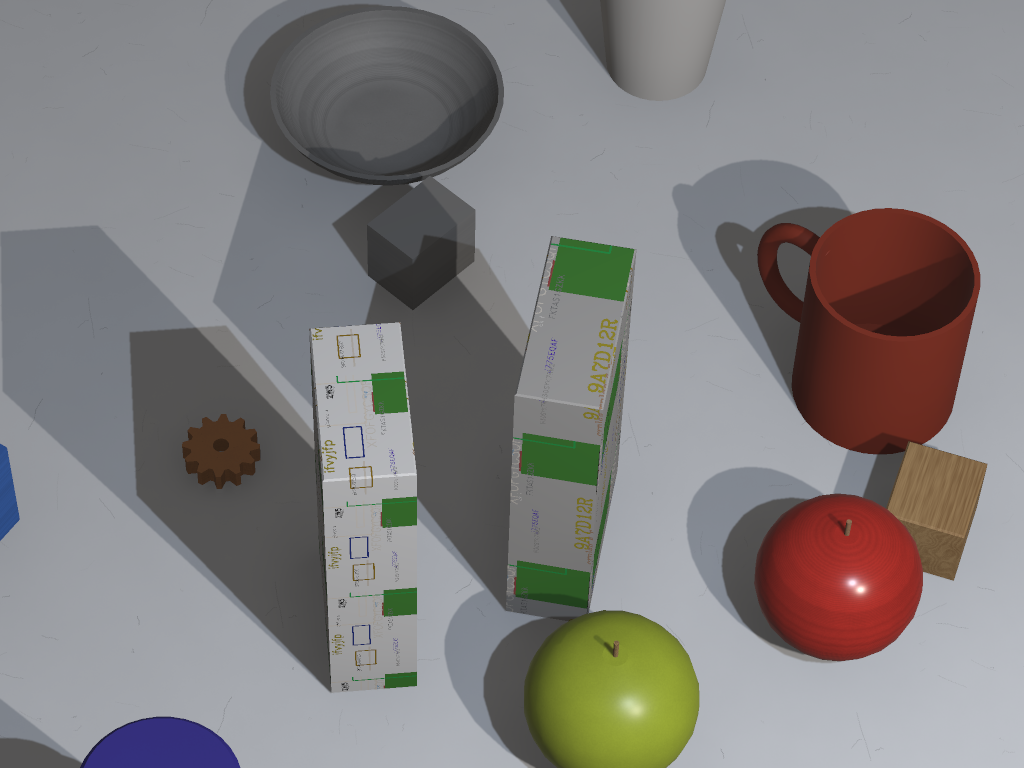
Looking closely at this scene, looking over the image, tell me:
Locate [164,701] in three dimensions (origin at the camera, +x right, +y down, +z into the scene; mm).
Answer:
(-164, 149, 1491)

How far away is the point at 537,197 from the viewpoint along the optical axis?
168.2 cm

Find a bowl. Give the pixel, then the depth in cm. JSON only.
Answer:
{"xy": [387, 94], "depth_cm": 171.8}

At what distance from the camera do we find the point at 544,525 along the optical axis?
1.461 metres

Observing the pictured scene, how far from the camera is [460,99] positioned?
171.0 centimetres

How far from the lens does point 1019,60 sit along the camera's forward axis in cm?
175.0

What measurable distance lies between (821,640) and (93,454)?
1.235 ft

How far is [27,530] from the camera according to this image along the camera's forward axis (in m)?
1.547

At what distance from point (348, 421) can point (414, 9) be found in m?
0.408

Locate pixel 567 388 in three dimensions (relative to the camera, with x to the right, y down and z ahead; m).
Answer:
(0.024, 0.002, 1.388)

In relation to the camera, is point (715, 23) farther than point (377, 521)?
Yes

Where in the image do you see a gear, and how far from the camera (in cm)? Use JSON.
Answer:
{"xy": [224, 440], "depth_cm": 157.1}

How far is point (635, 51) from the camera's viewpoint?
5.553 ft

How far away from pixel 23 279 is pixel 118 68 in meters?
0.153

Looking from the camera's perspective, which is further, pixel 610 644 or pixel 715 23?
pixel 715 23

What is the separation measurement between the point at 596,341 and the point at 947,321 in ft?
0.864

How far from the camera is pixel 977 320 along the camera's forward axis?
1.639 meters

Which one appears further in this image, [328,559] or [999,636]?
[999,636]

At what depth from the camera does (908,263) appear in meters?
1.588
